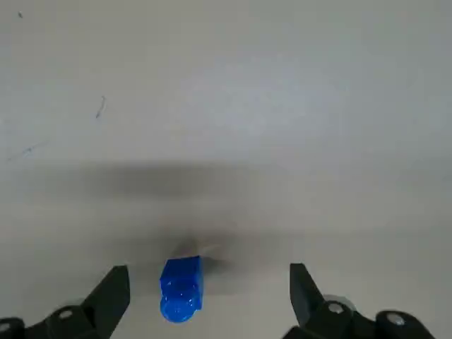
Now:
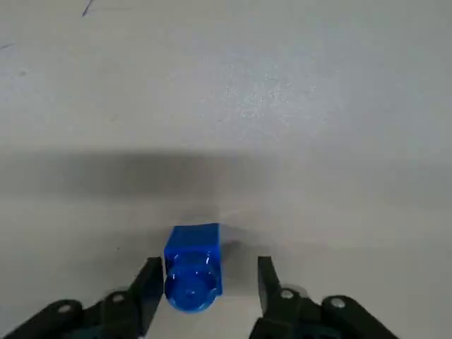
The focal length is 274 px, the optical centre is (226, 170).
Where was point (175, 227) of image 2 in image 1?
[168, 261]
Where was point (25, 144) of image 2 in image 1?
[58, 207]
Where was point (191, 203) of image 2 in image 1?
[178, 242]
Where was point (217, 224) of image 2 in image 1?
[198, 257]
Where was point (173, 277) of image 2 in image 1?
[165, 299]
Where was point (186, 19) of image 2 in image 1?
[167, 115]
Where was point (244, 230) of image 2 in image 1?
[218, 260]
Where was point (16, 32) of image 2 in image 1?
[51, 132]
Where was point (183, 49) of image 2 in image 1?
[166, 135]
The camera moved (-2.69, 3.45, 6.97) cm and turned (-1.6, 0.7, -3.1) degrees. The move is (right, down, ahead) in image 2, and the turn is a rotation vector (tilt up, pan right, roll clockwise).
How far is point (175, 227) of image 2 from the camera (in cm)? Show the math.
In image 1: (168, 261)
Lens distortion: small
Without the rotation = (168, 261) rotated by (1.6, -0.7, 3.1) degrees = (160, 249)
Disparity in y = 249 − 227 = 22 px
Pixels from centre = 249 − 170 = 79 px
Depth = (focal length × move down − pixels from centre × move ahead) ÷ disparity = (274 × 3.45 − 79 × 6.97) ÷ 22 = (945.3 − 550.63) ÷ 22 = 394.67 ÷ 22 = 17.9 cm
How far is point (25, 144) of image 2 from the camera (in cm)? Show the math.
In image 1: (58, 207)
Lens distortion: small
Without the rotation = (58, 207) rotated by (1.6, -0.7, 3.1) degrees = (52, 190)
Disparity in y = 190 − 144 = 46 px
Pixels from centre = 190 − 170 = 20 px
Depth = (focal length × move down − pixels from centre × move ahead) ÷ disparity = (274 × 3.45 − 20 × 6.97) ÷ 46 = (945.3 − 139.4) ÷ 46 = 805.9 ÷ 46 = 17.5 cm
